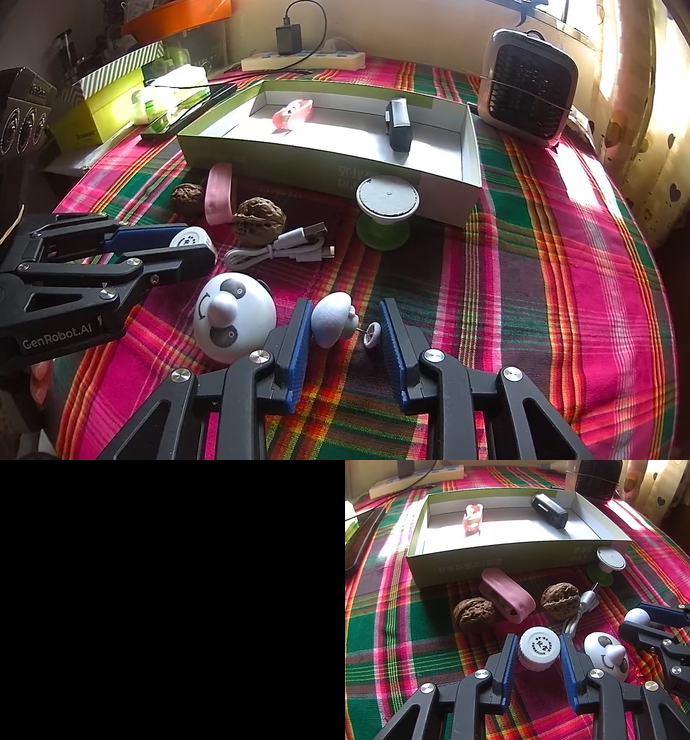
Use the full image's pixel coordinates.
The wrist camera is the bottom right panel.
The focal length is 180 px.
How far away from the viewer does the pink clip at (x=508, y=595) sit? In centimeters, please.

13.2 centimeters

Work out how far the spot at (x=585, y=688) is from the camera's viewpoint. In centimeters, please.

7.1 centimeters

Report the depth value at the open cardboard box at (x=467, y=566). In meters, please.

0.149 meters

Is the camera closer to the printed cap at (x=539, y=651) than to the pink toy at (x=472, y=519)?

yes

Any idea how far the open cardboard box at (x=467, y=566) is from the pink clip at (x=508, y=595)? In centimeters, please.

4.7 centimeters

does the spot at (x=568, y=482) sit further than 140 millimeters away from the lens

yes

